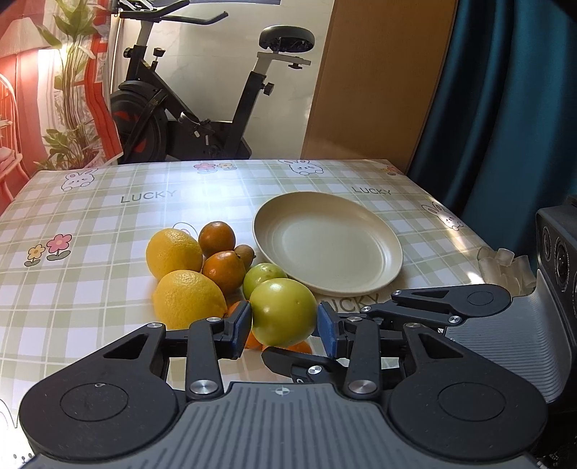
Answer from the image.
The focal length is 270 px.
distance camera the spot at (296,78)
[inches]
About 47.4 inches from the camera.
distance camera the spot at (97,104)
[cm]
84.0 centimeters, roughly.
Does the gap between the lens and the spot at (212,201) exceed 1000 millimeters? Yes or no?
no
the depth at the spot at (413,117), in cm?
Estimated at 60.2 centimeters.
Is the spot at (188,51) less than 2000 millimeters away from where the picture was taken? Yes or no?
yes
